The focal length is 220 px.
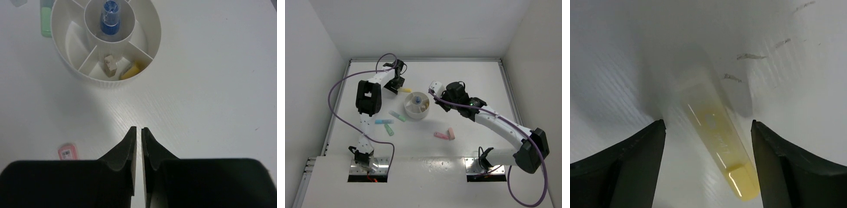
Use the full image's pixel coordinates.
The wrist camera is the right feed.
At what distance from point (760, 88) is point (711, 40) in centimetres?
4.5

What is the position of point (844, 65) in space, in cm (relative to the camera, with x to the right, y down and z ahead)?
(8.9, -2.5, 14.1)

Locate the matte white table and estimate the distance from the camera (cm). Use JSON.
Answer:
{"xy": [829, 47], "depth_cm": 13.3}

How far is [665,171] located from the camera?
0.176 meters

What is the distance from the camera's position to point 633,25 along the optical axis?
0.378 feet

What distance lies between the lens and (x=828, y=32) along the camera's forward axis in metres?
0.128

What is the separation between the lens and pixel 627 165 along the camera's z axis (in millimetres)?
87

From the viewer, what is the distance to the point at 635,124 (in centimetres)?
14.9

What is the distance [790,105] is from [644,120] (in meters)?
0.100

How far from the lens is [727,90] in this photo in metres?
0.142

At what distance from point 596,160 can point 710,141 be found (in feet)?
0.294

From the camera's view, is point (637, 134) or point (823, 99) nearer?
point (637, 134)

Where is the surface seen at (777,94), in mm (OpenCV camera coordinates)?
(46, -7, 148)

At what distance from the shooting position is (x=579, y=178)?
0.058 meters

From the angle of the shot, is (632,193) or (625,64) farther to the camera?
(625,64)

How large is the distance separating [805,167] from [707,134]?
0.097 metres

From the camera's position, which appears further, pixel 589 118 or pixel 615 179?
pixel 589 118

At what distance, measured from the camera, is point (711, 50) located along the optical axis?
0.127m
